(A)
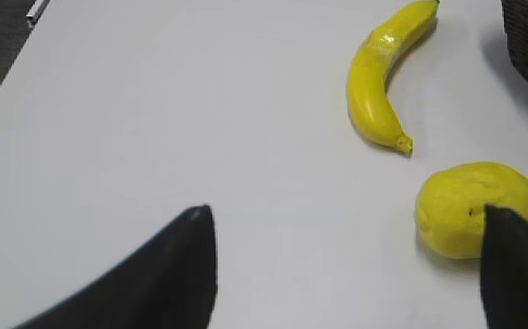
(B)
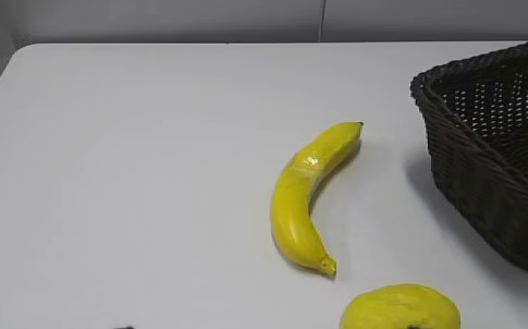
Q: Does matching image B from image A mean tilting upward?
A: Yes
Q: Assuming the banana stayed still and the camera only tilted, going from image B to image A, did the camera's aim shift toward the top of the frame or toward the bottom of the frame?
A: Toward the bottom of the frame
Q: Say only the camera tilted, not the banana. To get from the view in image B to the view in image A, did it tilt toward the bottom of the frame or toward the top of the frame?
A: Toward the bottom of the frame
